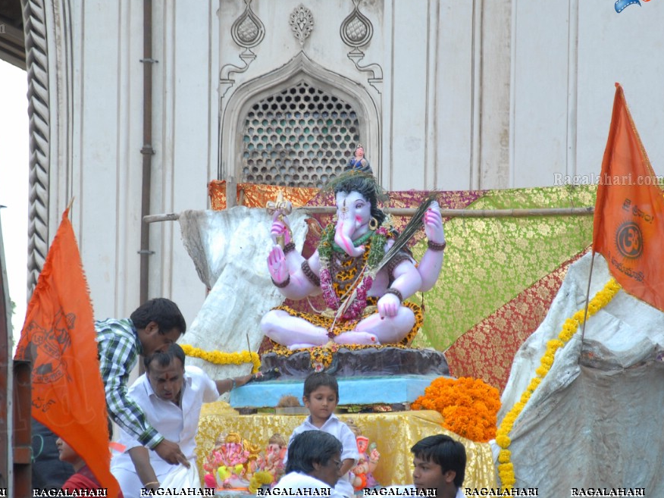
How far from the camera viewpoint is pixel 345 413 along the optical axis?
15781 mm

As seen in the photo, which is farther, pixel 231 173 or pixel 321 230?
pixel 231 173

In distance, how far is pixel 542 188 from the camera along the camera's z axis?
19375 millimetres

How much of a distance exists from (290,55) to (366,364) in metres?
7.69

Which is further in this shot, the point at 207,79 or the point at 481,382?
the point at 207,79

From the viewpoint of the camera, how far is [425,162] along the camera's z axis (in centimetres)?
2304

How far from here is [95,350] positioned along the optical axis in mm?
11594

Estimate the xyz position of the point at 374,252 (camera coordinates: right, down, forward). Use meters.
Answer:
(0.27, 0.02, 16.97)

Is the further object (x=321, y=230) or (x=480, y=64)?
(x=480, y=64)

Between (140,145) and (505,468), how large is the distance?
9077mm

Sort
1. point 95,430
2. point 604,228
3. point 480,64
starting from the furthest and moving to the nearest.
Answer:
point 480,64, point 604,228, point 95,430

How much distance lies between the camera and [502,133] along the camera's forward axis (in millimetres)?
23067

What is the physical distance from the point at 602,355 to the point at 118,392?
4497mm

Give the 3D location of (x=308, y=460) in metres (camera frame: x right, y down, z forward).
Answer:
(-0.09, 0.83, 10.35)

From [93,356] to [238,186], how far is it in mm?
9002

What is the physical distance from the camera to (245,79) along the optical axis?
77.1 feet

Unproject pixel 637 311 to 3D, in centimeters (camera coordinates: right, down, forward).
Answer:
(201, 41, 1729)

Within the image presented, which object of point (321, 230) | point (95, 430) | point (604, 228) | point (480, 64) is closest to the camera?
point (95, 430)

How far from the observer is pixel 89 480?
37.4 feet

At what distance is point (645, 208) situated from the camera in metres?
16.1

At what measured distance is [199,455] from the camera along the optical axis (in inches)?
620

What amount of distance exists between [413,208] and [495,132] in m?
3.82

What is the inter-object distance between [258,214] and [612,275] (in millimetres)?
4003
